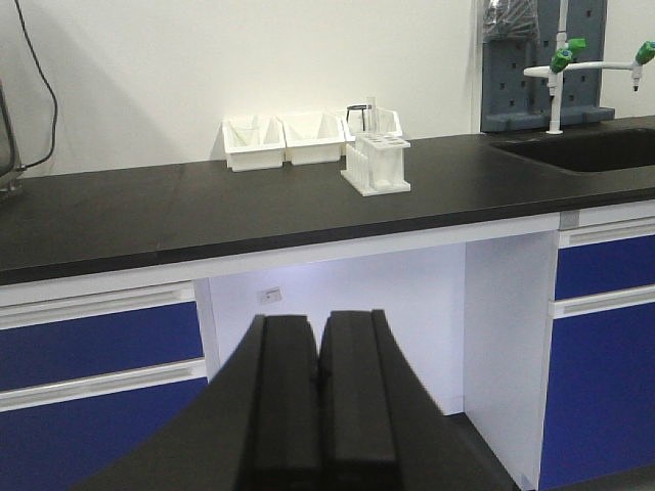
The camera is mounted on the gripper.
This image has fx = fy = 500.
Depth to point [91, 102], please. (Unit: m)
The depth is 1.373 metres.
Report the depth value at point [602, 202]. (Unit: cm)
Estimated at 89.5 centimetres.
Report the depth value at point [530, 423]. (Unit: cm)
I'd say 111.1 centimetres.
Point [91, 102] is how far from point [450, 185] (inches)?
38.8 inches
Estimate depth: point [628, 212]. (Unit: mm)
Point [628, 212] sits about 928 millimetres away.
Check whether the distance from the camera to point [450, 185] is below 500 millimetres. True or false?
false
